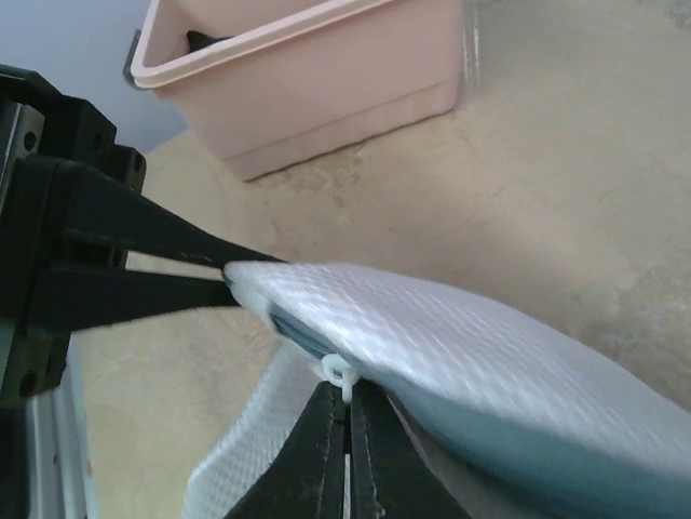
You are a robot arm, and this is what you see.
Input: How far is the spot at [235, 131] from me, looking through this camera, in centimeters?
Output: ~38.8 centimeters
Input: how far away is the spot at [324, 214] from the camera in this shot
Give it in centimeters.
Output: ~39.1 centimeters
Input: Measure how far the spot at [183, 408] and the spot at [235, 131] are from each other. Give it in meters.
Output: ~0.240 meters
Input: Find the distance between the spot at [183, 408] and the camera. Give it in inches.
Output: ~12.3 inches
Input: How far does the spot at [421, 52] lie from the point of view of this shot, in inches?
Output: ~14.1 inches
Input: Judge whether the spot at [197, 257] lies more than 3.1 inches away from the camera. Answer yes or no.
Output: yes
